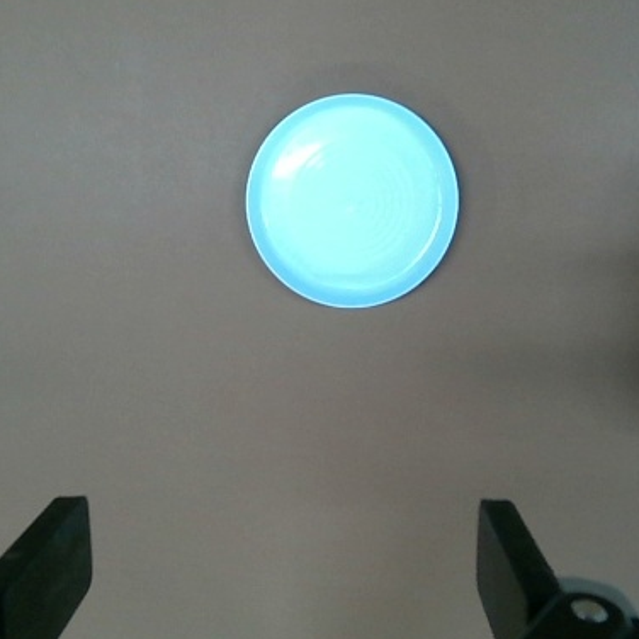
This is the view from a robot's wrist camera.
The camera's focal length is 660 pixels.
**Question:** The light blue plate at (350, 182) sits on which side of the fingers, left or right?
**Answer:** Pretty sure it's right.

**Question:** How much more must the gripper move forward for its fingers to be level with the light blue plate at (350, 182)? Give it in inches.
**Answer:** Around 17.0 in to go.

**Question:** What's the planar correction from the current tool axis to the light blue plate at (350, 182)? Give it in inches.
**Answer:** Move the gripper 1.3 in right and 4.6 in up.

